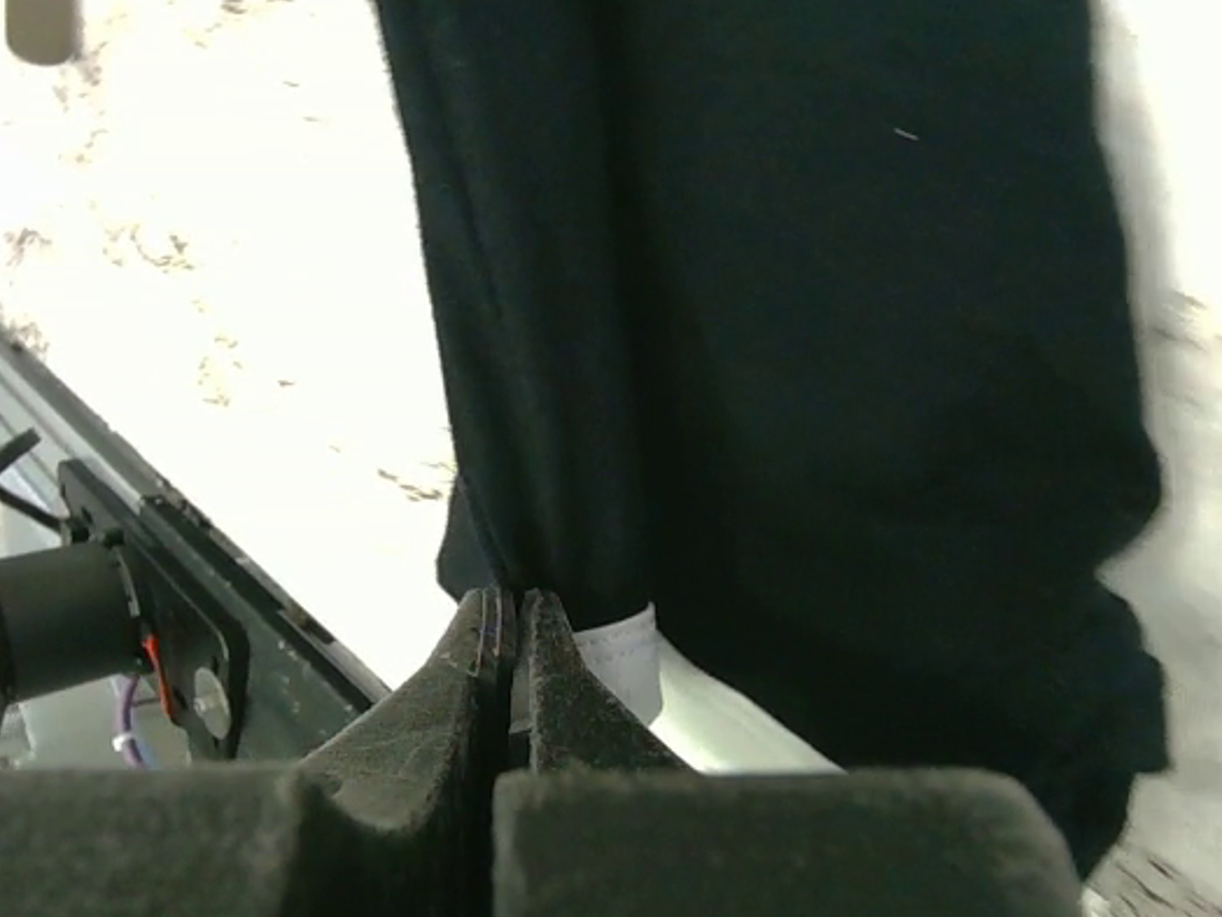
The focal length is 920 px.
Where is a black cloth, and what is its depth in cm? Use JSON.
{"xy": [770, 227], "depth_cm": 15.6}
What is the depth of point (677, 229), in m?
0.171
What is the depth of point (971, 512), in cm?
14.1
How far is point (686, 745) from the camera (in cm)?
19.4
